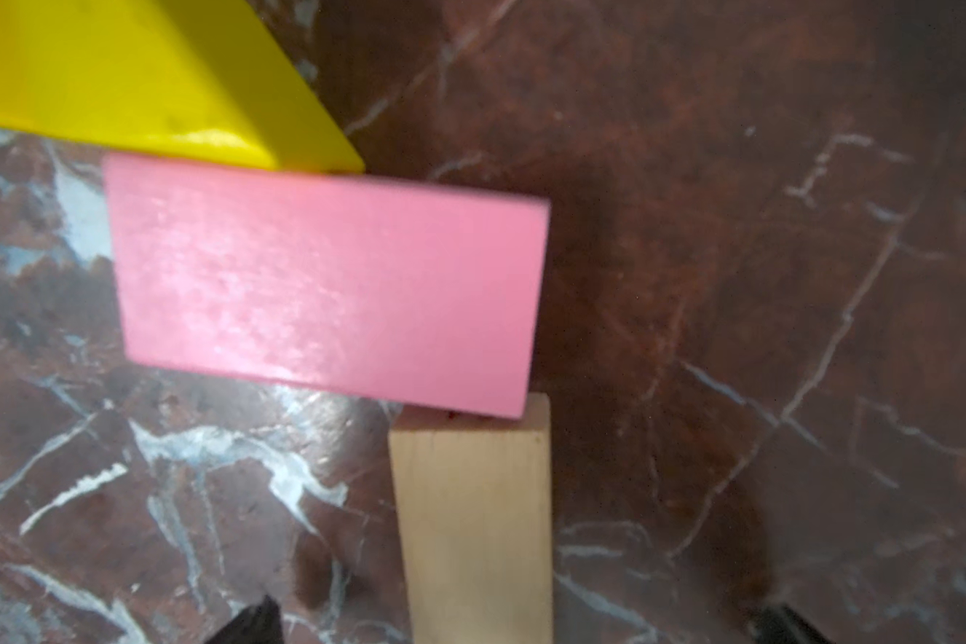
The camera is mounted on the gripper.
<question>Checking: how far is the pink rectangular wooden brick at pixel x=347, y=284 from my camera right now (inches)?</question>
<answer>Somewhere near 2.7 in.</answer>
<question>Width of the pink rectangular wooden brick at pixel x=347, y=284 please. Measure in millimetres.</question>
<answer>Best guess: 29 mm.</answer>
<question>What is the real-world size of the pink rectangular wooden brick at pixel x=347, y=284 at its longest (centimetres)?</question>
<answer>It comes to about 6.0 cm.</answer>
